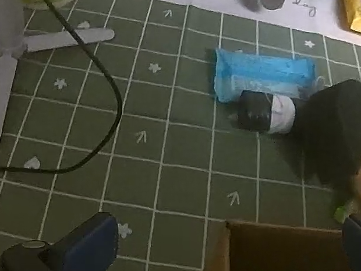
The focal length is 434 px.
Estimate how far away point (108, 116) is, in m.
0.429
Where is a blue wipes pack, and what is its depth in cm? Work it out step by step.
Location: (263, 74)
Opposite edges: (213, 76), (319, 82)
Span in pixels = sqrt((319 - 213)**2 + (82 - 76)**2) = 106 px
Actual span ~ 12.9 cm
Distance from the camera = focal length * actual span / span in pixels = 434 * 12.9 / 106 = 52.8 cm
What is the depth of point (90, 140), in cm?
40.8
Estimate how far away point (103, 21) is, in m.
0.509
